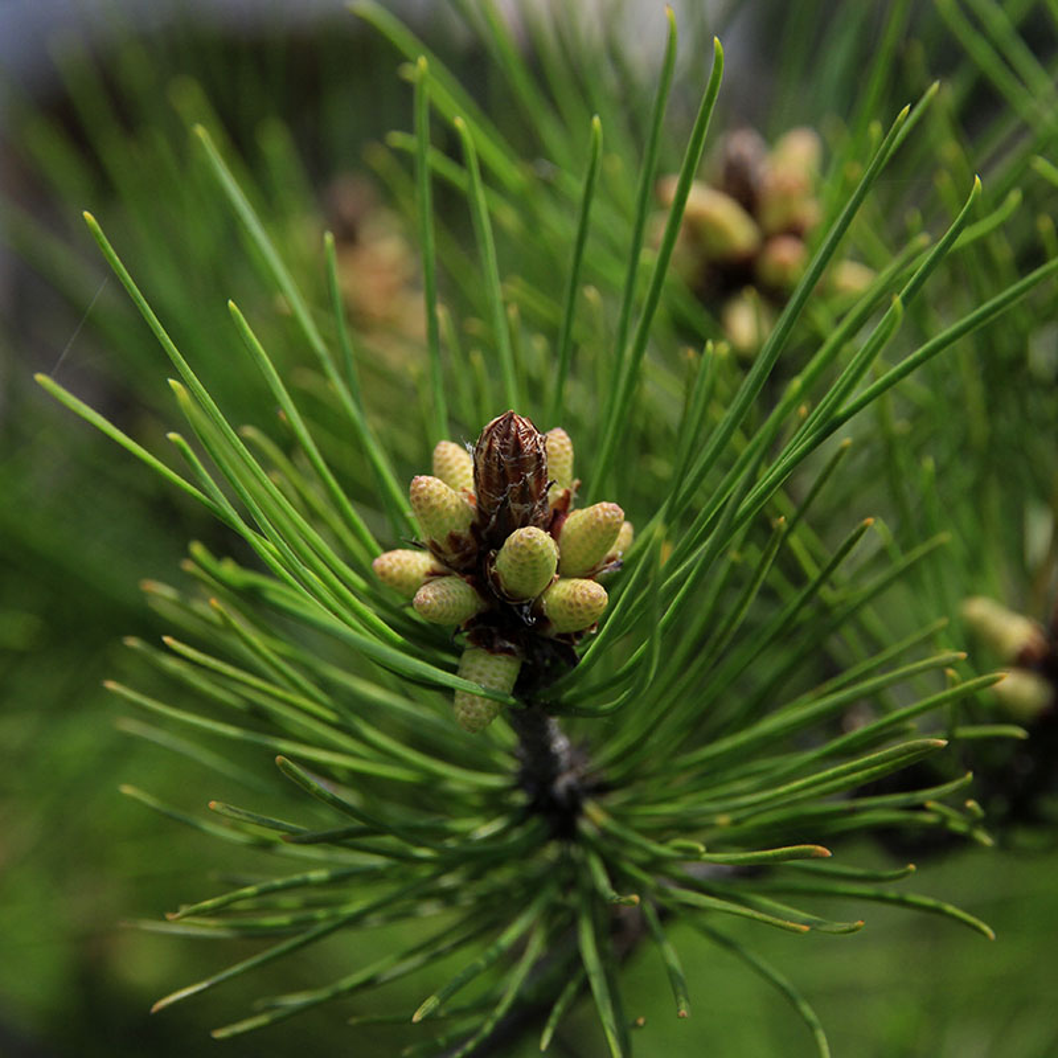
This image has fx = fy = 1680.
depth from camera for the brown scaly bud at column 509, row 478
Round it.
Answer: Roughly 18 cm
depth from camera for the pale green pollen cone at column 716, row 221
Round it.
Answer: Roughly 25 cm
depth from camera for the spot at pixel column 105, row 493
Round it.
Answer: Roughly 32 cm
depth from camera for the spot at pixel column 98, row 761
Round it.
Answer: Roughly 31 cm
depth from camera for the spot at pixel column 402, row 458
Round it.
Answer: Roughly 25 cm
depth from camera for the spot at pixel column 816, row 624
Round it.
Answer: Roughly 20 cm
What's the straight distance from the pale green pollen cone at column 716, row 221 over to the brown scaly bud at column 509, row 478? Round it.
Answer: Roughly 8 cm
